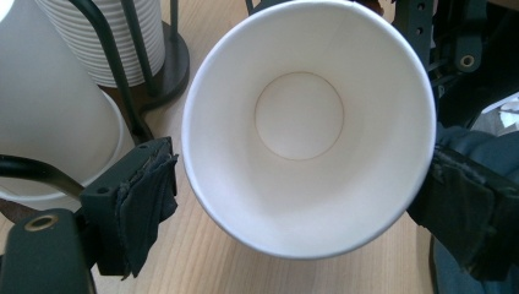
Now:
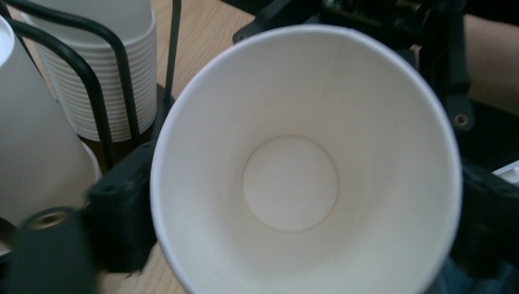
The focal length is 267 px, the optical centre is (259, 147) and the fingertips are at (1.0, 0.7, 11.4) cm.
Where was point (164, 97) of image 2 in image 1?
[171, 35]
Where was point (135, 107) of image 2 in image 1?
[145, 48]
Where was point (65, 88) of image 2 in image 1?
[70, 33]
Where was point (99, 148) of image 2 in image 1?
[117, 93]
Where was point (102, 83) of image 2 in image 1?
[111, 27]
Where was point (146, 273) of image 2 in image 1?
[178, 209]
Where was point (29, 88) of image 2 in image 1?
[39, 41]
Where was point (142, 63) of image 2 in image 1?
[146, 4]
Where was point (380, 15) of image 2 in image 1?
out of view
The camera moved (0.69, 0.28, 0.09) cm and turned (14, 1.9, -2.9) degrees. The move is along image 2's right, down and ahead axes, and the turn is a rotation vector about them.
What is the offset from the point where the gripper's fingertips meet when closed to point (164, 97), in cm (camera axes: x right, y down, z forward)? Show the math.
In image 1: (171, 35)
Lens distortion: small
Without the rotation = (171, 35) rotated by (-14, -1.9, 2.9) degrees = (171, 101)
Disparity in x = 171 - 164 = 7 px, too small to triangulate
Depth by eye ≈ 26.5 cm
Right of the camera = (x - centre x) × depth / focal length = (164 - 259) × 26.5 / 267 = -9.4 cm
Down from the camera = (y - centre y) × depth / focal length = (97 - 147) × 26.5 / 267 = -5.0 cm
Offset = (right, down, depth) - fingertips = (-9.4, -5.0, 26.5) - (1.0, 0.7, 11.4) = (-10.4, -5.7, 15.1) cm
Would the fingertips close on that exact spot? no
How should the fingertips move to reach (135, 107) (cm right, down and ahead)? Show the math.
In image 1: (145, 48)
Lens distortion: small
Without the rotation = (145, 48) rotated by (-14, -1.9, 2.9) degrees = (145, 111)
Disparity in x = 145 - 135 = 10 px
Pixels from centre = 145 - 259 = -114 px
Depth = (focal length × move right - pixels from centre × move ahead) / disparity = (267 × 0.69 - (-114) × 0.09) / 10 = (184.23 - (-10.26)) / 10 = 194.49 / 10 = 19.4 cm
Right of the camera = (x - centre x) × depth / focal length = (135 - 259) × 19.4 / 267 = -9.0 cm
Down from the camera = (y - centre y) × depth / focal length = (107 - 147) × 19.4 / 267 = -2.9 cm
Offset = (right, down, depth) - fingertips = (-9.0, -2.9, 19.4) - (1.0, 0.7, 11.4) = (-10.0, -3.6, 8.0) cm
Would the fingertips close on that exact spot? no
